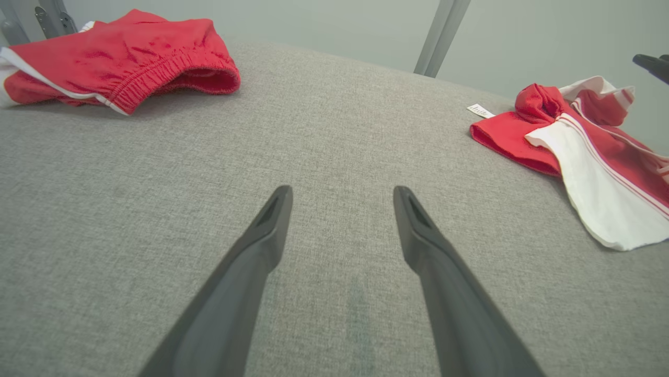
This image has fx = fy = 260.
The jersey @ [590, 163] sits 24.4 cm from the camera.
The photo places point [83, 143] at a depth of 17.6 cm.
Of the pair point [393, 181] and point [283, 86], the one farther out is point [283, 86].
